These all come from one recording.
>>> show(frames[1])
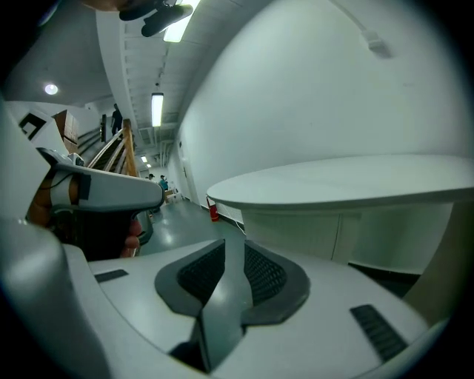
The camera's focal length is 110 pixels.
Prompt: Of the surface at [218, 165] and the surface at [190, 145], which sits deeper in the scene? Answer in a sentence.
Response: Given the surface at [218, 165] and the surface at [190, 145], the farther one from the lens is the surface at [190, 145].

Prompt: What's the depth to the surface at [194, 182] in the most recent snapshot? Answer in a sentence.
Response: The range from the camera to the surface at [194, 182] in the most recent snapshot is 2.61 m.

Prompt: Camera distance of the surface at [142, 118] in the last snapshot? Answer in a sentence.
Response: Relative to the camera, the surface at [142, 118] in the last snapshot sits at a depth of 2.04 m.

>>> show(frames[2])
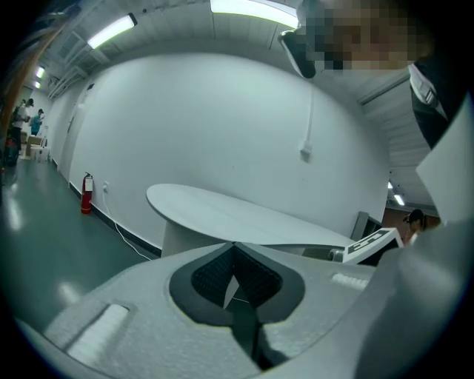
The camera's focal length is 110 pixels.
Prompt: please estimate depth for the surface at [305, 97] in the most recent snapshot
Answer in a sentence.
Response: The depth of the surface at [305, 97] in the most recent snapshot is 0.83 m.

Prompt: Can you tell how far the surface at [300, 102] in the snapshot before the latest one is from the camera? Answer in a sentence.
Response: The camera sees the surface at [300, 102] in the snapshot before the latest one at a depth of 0.50 m.

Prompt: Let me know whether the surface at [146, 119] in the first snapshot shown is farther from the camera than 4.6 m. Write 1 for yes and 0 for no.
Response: 0

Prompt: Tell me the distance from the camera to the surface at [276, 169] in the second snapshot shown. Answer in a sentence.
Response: Along the camera's viewing axis, the surface at [276, 169] in the second snapshot shown is 0.83 m out.

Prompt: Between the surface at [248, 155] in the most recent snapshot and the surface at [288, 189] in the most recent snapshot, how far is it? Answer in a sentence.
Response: The straight-line distance between the surface at [288, 189] in the most recent snapshot and the surface at [248, 155] in the most recent snapshot is 0.41 m.

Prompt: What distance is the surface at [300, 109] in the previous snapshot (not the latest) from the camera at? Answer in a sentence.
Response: The photo places the surface at [300, 109] in the previous snapshot (not the latest) at a depth of 0.52 m.

